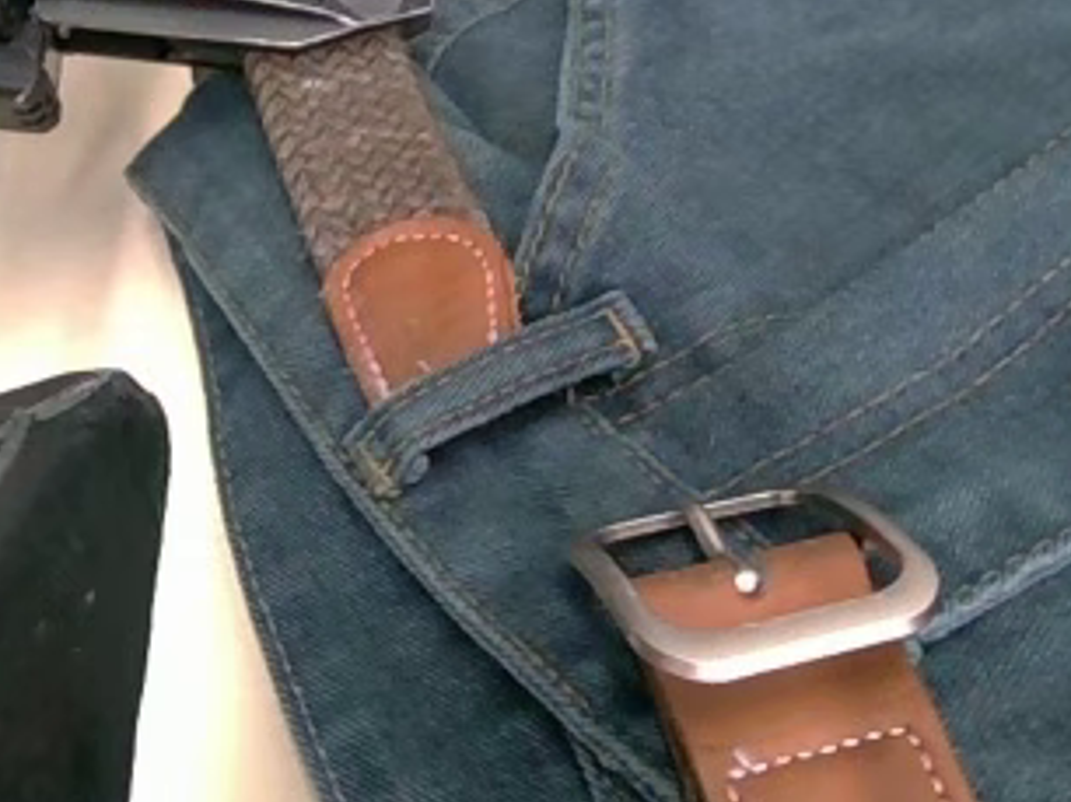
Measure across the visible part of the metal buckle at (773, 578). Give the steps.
Real size ≈ 4.3 cm
Opposite edges: (613, 618), (915, 543)
Size in pixels = √((915 − 613)² + (618 − 543)²) = 311 px
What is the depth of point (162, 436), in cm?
10.3
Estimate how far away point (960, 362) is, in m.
0.225
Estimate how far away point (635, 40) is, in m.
0.317
